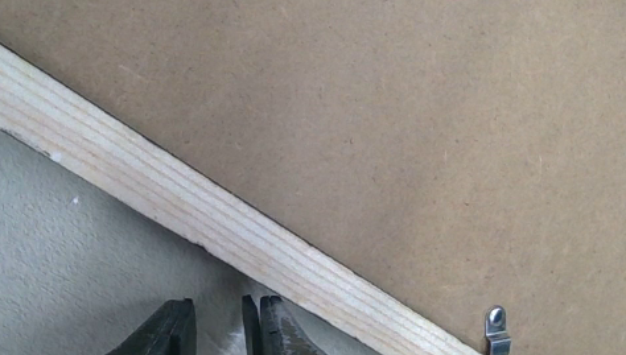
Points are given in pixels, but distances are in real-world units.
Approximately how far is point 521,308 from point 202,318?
0.11m

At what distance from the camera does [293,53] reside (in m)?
0.15

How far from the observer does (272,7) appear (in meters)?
0.15

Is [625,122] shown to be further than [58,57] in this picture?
Yes

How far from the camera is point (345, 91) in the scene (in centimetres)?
15.6

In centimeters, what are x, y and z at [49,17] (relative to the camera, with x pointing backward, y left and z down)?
(-12.5, 6.0, -3.6)

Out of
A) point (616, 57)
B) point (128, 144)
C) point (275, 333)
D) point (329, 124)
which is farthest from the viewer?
point (616, 57)

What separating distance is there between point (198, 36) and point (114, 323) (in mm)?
75

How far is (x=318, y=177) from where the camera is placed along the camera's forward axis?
15.6 centimetres

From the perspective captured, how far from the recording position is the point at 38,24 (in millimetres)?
124

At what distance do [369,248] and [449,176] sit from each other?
1.27 inches

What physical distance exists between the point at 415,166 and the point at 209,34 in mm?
69

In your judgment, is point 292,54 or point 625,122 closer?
point 292,54

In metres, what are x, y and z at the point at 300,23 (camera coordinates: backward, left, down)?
(-0.149, 0.004, -0.039)

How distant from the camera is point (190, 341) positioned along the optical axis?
134 millimetres

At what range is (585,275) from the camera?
20.0cm

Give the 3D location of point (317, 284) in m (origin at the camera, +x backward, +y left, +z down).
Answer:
(-0.160, -0.001, 0.030)

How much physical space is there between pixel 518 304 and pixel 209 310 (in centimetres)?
10.3

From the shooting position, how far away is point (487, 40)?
0.569 ft

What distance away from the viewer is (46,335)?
5.09 inches

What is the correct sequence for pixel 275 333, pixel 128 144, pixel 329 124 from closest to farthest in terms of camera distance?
1. pixel 275 333
2. pixel 128 144
3. pixel 329 124

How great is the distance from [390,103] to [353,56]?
0.056ft

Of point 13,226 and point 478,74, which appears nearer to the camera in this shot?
point 13,226
